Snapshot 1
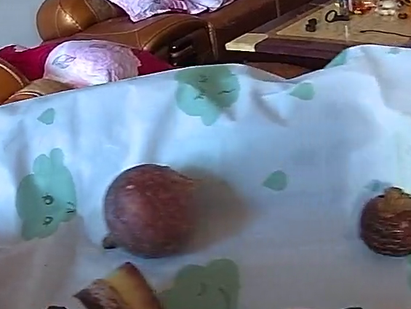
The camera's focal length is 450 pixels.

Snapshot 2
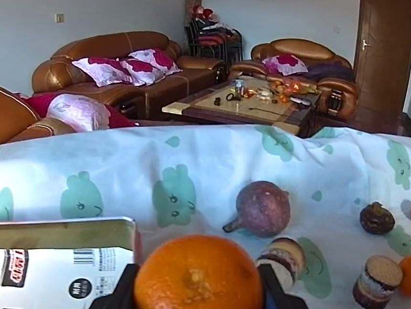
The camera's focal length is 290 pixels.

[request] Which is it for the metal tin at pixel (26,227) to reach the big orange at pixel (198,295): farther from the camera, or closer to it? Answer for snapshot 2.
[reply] Closer.
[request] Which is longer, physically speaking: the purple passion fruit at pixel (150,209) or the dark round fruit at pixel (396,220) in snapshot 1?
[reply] The purple passion fruit.
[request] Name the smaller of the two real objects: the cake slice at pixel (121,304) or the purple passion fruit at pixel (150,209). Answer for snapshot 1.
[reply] The cake slice.
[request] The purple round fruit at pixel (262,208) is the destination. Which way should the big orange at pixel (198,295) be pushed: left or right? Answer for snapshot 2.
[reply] Right.
